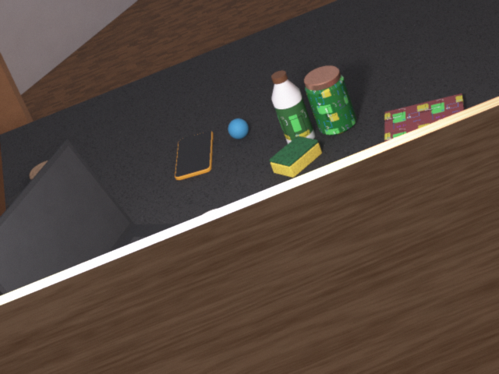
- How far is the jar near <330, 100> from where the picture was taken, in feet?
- ~8.4 feet
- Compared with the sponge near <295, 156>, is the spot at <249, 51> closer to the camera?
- no
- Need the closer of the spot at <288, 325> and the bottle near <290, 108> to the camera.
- the spot at <288, 325>
